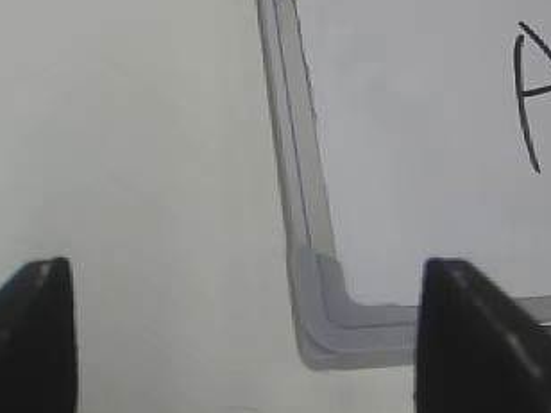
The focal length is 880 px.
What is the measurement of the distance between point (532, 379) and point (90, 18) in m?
0.403

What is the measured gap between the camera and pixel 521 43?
0.437 metres

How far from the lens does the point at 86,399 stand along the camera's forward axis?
13.80 inches

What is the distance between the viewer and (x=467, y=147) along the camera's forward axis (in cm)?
40.5

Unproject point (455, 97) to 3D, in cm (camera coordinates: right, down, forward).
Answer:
(8.5, -5.2, 42.0)

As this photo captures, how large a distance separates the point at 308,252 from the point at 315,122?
0.070 meters

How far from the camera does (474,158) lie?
0.402m

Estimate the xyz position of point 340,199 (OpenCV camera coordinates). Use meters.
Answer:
(0.029, -0.003, 0.392)

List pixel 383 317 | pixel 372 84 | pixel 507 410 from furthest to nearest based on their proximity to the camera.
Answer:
pixel 372 84 > pixel 383 317 > pixel 507 410

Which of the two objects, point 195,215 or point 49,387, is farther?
point 195,215

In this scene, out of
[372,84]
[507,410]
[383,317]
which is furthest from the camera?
[372,84]

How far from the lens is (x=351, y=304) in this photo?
1.198 feet

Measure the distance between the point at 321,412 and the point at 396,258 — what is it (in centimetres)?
7.1

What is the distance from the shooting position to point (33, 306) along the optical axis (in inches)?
4.00

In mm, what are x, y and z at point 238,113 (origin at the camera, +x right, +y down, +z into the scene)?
(-17, -45, 422)

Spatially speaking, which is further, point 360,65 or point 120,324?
point 360,65

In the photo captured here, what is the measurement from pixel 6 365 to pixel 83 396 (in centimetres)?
27.1

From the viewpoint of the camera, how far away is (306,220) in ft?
1.269

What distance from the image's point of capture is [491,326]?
10.0 centimetres

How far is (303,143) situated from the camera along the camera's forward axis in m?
0.408

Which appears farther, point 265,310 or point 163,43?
point 163,43

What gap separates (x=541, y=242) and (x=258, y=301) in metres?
0.120

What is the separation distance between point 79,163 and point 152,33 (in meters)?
0.087
